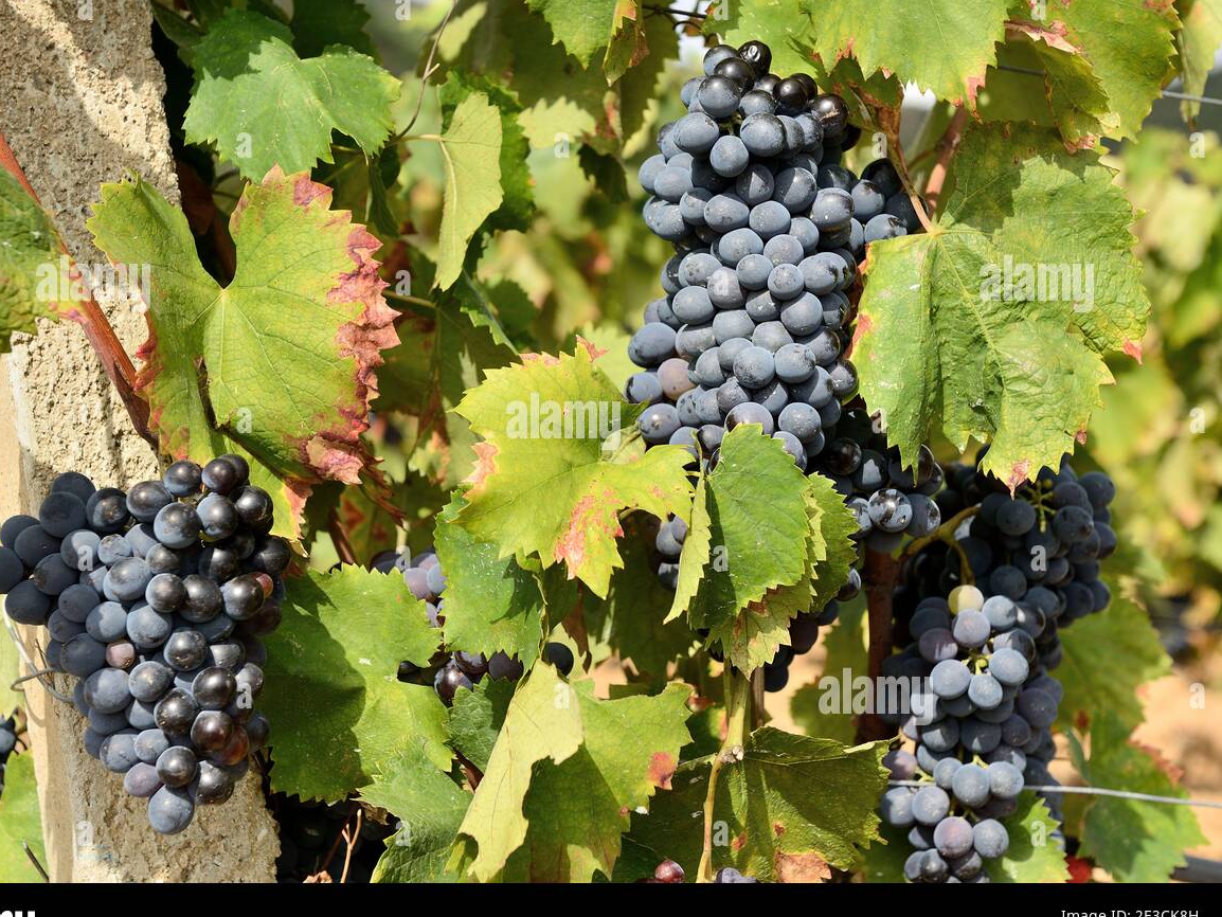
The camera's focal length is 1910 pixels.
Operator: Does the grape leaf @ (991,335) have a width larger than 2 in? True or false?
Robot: true
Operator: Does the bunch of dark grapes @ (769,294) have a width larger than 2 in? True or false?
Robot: true
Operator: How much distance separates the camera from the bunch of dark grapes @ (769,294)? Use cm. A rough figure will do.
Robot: Looks like 71 cm.
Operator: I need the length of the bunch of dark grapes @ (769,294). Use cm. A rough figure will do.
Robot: 24 cm end to end.
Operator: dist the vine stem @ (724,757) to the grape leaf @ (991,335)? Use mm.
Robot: Somewhere around 191 mm.
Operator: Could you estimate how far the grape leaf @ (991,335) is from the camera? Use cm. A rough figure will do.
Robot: 73 cm or so.
